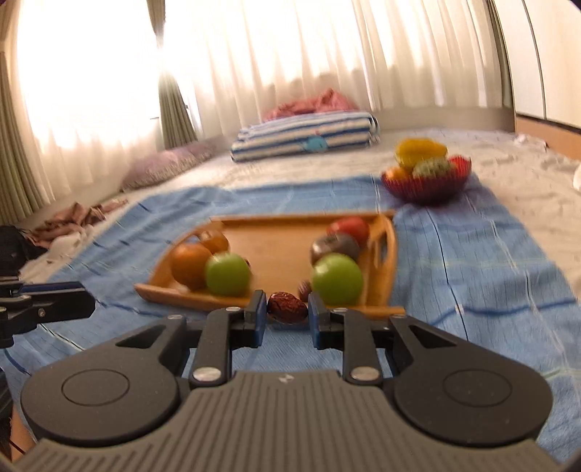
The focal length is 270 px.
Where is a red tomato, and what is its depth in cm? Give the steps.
Pixel: (354, 227)
Edges: (334, 221), (369, 235)
Size in the image = sqrt((369 - 334)^2 + (235 - 221)^2) = 38 px
Actual size ≈ 5.6 cm
Depth = focal length * actual size / size in the image = 270 * 5.6 / 38 = 39.8 cm
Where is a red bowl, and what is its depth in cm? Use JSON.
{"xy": [422, 190], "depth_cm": 48.6}
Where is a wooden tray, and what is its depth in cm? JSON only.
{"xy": [275, 244], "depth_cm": 46.0}
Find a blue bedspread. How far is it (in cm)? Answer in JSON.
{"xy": [472, 274], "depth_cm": 28.0}
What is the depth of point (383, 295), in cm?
27.0
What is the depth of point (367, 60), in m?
1.34
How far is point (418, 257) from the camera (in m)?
0.34
